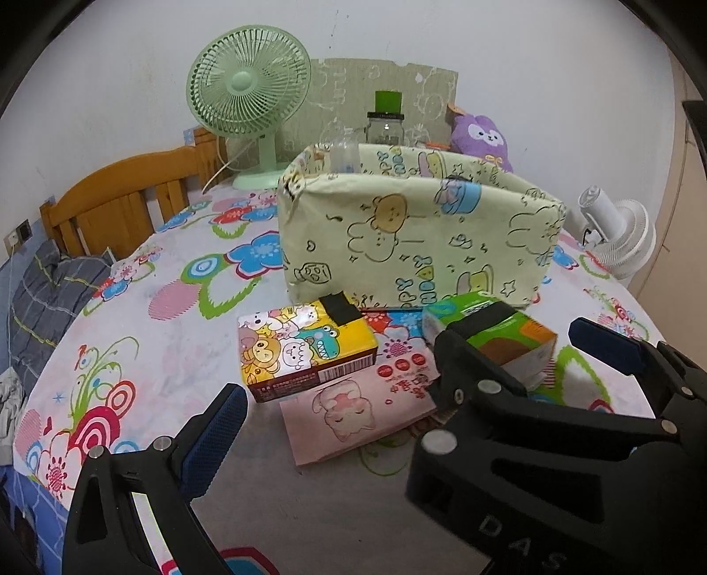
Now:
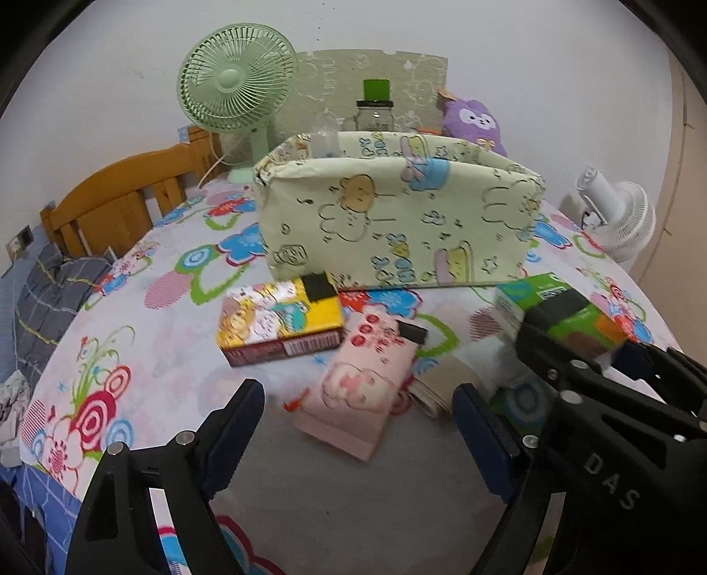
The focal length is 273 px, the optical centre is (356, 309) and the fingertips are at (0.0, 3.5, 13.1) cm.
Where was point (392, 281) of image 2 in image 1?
[414, 303]
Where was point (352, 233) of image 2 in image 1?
[379, 253]
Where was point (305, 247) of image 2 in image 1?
[329, 265]
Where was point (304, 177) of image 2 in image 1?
[336, 193]
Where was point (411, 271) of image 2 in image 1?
[433, 294]
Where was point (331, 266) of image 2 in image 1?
[354, 285]
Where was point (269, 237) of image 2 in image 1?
[292, 253]
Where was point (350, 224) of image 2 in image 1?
[378, 244]
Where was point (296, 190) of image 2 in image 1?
[326, 206]
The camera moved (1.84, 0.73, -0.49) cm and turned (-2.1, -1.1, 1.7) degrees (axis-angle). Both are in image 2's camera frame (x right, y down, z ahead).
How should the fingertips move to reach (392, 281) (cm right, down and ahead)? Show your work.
In image 1: (414, 303)
Lens distortion: small
Without the rotation = (414, 303) rotated by (2.1, 1.1, -1.7) degrees = (419, 291)
Parallax in x = 419 - 392 = 27 px
Pixels from centre = 419 - 356 = 63 px
Depth = (focal length × move right - pixels from centre × move ahead) / parallax = (273 × 1.84 - 63 × (-0.49)) / 27 = (502.32 - (-30.87)) / 27 = 533.19 / 27 = 19.7 cm
Right of the camera = (x - centre x) × depth / focal length = (392 - 356) × 19.7 / 273 = 2.6 cm
Down from the camera = (y - centre y) × depth / focal length = (281 - 309) × 19.7 / 273 = -2.0 cm
From the fingertips = (right, down, depth) - fingertips = (2.6, -2.0, 19.7) - (0.0, 3.5, 13.1) = (2.6, -5.5, 6.6) cm
Would the fingertips close on that exact spot? no
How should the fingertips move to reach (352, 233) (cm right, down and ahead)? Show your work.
In image 1: (379, 253)
Lens distortion: small
Without the rotation = (379, 253) rotated by (2.1, 1.1, -1.7) degrees = (383, 242)
Parallax in x = 383 - 352 = 31 px
Pixels from centre = 383 - 356 = 27 px
Depth = (focal length × move right - pixels from centre × move ahead) / parallax = (273 × 1.84 - 27 × (-0.49)) / 31 = (502.32 - (-13.23)) / 31 = 515.55 / 31 = 16.6 cm
Right of the camera = (x - centre x) × depth / focal length = (352 - 356) × 16.6 / 273 = -0.2 cm
Down from the camera = (y - centre y) × depth / focal length = (233 - 309) × 16.6 / 273 = -4.6 cm
From the fingertips = (right, down, depth) - fingertips = (-0.2, -4.6, 16.6) - (0.0, 3.5, 13.1) = (-0.2, -8.1, 3.5) cm
Would the fingertips close on that exact spot? no
